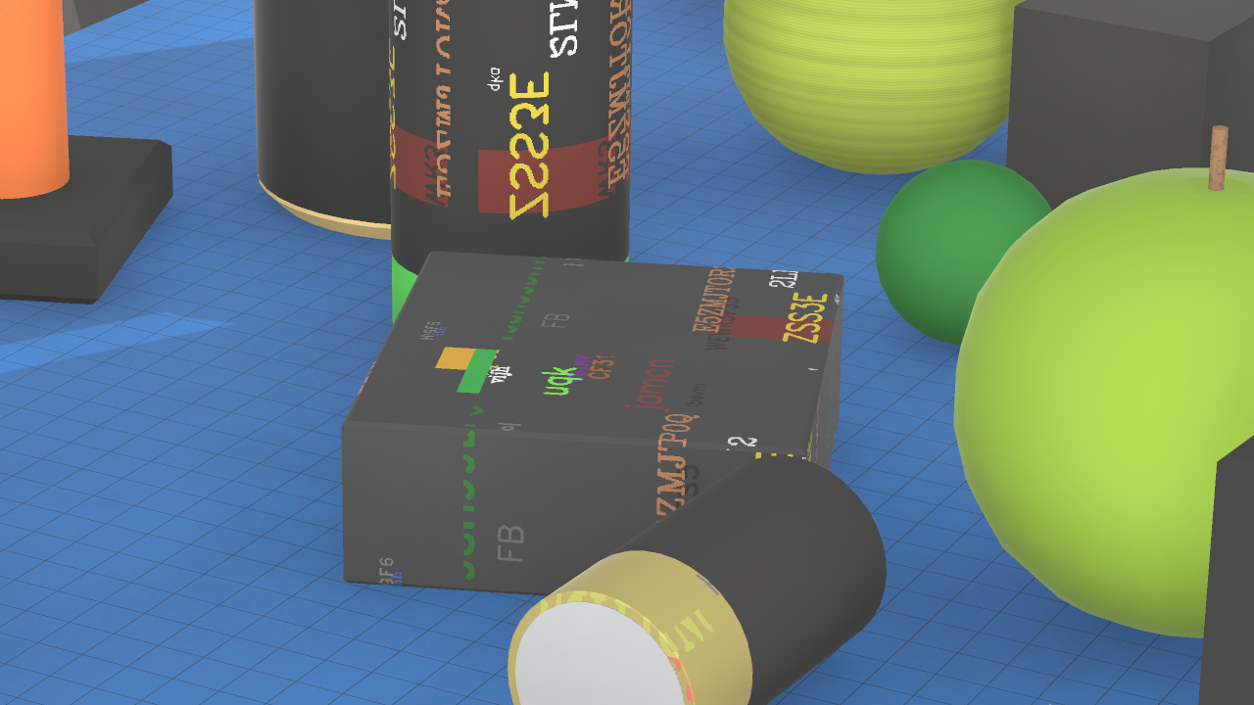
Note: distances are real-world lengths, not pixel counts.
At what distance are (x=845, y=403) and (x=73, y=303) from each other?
0.520 ft

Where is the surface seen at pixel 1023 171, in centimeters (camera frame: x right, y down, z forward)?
(8.5, -3.9, 81.8)

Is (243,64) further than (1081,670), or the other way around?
(243,64)

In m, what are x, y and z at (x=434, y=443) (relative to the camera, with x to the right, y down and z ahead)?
(-0.032, 0.015, 0.630)

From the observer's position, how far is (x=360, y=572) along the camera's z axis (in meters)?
0.640

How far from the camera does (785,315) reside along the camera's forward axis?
0.678m

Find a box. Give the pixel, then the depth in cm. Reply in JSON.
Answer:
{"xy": [573, 410], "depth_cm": 63.6}

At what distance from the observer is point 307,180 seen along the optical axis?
2.616ft

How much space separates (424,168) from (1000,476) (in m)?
0.164

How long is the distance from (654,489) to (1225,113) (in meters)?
0.223

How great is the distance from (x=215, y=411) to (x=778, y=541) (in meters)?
0.159

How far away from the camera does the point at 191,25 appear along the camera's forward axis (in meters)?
0.938

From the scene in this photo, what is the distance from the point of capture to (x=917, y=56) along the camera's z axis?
2.640ft

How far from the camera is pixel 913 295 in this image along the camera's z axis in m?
0.732

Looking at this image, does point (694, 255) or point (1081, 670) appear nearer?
point (1081, 670)

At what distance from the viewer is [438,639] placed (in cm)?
62.2

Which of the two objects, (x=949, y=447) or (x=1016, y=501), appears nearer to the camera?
(x=1016, y=501)

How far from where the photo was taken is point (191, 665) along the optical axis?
2.009ft
